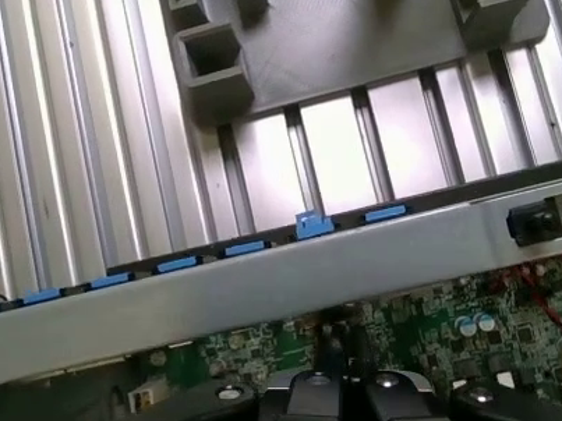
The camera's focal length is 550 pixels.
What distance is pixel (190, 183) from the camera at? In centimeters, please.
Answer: It's 31.1 centimeters away.
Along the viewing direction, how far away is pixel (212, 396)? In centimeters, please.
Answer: Approximately 11.0 centimeters.
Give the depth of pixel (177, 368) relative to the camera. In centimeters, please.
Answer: Approximately 28.4 centimeters.
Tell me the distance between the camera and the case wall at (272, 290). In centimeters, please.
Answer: 13.0 centimeters from the camera.
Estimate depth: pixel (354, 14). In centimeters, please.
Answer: Approximately 30.5 centimeters.
